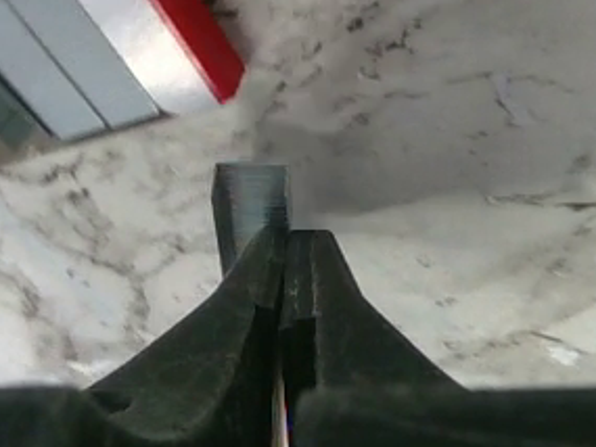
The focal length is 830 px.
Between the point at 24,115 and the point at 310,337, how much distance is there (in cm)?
8.2

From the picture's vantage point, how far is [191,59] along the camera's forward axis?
4.92 inches

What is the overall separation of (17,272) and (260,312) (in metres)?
0.124

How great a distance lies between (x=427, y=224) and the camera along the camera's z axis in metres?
0.152

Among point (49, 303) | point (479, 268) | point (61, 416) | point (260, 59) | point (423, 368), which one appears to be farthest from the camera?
point (49, 303)

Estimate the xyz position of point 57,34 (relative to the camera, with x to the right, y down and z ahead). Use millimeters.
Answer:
(-39, -30, 131)

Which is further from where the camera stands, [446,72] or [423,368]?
[446,72]

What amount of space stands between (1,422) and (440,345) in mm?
151

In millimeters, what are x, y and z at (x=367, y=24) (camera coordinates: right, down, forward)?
(10, -30, 123)

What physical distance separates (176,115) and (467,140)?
0.159 feet

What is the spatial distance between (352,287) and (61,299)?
0.119 m

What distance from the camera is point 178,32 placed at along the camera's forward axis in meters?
0.122

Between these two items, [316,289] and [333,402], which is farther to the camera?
[316,289]

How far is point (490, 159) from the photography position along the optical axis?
0.445 feet

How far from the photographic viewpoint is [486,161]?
0.447ft

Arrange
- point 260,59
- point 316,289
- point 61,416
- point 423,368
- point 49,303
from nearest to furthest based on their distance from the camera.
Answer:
1. point 61,416
2. point 423,368
3. point 316,289
4. point 260,59
5. point 49,303

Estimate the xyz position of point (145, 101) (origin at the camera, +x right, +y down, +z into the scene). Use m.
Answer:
(-0.025, -0.020, 0.136)

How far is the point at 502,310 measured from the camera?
16.3cm

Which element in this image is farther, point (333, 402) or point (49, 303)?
point (49, 303)

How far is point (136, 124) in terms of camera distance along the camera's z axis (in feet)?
0.468

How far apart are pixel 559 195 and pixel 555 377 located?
0.054 m

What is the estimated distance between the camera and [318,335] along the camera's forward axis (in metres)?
0.095

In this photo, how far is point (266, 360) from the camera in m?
0.089
